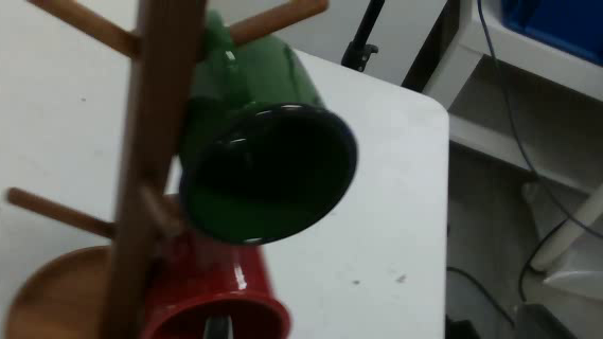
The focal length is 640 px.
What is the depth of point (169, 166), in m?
0.319
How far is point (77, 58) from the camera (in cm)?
65.0
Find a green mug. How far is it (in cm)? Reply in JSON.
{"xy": [269, 159], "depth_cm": 37.2}
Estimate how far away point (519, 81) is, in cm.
142.3
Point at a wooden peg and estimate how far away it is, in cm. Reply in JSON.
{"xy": [22, 198], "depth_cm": 33.3}
